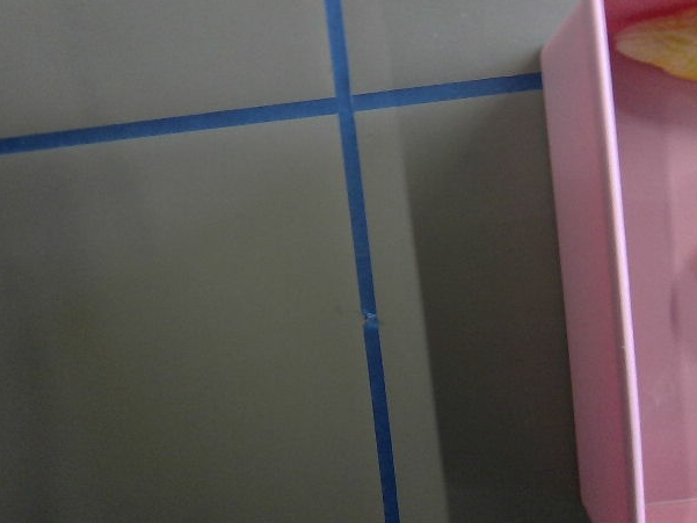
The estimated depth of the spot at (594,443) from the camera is 0.306 m.
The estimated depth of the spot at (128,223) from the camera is 0.345 m.
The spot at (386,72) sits 0.326 m from the camera.
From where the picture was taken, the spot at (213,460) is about 0.364 m away.
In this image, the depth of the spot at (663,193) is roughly 0.324 m.
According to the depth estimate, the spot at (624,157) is 0.322 m from the camera.
